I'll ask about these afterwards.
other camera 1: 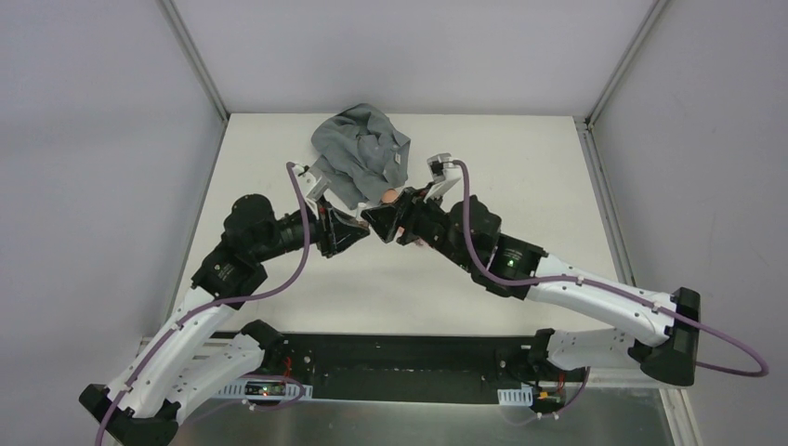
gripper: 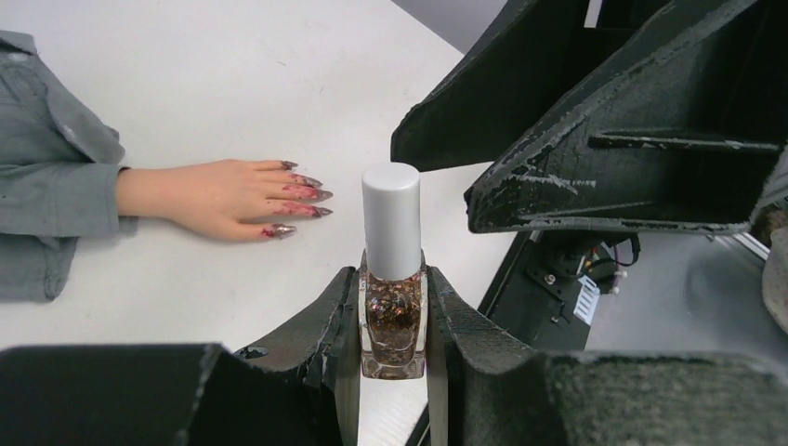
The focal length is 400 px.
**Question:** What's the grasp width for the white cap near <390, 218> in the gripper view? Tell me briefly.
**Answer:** The white cap near <390, 218> in the gripper view: about 0.015 metres.

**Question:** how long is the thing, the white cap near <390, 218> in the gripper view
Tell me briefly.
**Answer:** It's about 0.033 metres long.

